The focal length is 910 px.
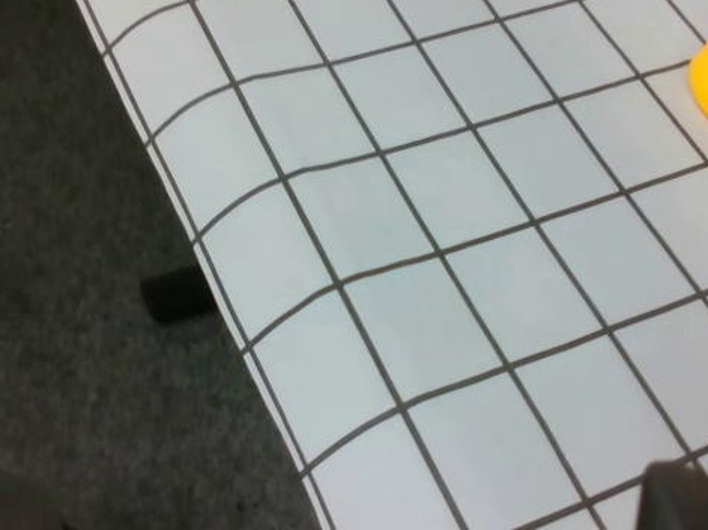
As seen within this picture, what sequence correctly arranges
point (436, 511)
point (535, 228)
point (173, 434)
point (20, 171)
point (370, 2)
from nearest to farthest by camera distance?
point (436, 511) < point (535, 228) < point (370, 2) < point (173, 434) < point (20, 171)

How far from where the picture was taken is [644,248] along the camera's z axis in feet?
1.09

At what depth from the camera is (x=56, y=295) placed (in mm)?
1030

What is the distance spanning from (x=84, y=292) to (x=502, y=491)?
83.8 centimetres

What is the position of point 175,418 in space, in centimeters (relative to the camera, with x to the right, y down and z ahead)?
(-19.2, 16.5, 97.1)

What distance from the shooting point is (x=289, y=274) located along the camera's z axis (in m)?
0.31

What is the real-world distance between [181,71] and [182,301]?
696mm

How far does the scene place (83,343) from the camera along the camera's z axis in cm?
100.3

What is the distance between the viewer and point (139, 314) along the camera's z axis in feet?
3.38

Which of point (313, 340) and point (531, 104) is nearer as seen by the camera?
point (313, 340)

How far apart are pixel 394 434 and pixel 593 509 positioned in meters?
0.06

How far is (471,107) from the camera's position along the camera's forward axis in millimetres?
358

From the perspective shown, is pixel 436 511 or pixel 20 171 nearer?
pixel 436 511

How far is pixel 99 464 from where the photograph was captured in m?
0.93

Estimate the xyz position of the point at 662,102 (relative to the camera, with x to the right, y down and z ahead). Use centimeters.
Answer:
(12.4, -6.6, 37.3)

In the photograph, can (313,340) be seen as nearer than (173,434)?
Yes

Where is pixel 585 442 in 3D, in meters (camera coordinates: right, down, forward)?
(0.073, 0.056, 0.289)

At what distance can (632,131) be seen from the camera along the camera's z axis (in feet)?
1.19

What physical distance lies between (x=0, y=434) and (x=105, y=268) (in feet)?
0.73

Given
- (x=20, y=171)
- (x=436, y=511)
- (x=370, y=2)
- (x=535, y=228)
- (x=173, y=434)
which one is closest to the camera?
(x=436, y=511)

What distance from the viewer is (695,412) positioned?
0.30 meters

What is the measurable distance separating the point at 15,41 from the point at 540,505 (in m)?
1.14

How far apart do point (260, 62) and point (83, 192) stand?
2.649 ft
